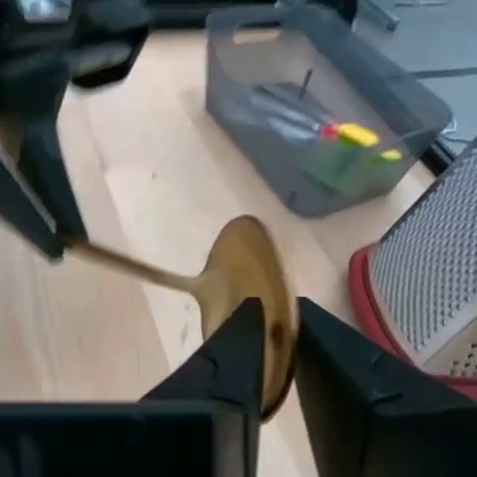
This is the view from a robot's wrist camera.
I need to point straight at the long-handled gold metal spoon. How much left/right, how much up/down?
0.3 inches left; 0.0 inches up
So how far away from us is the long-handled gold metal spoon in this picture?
about 5.0 inches
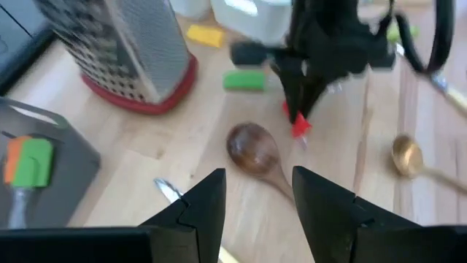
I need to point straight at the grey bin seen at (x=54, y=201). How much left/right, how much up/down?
8.7 inches left; 4.4 inches down
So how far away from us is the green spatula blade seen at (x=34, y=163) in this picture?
about 11.0 inches
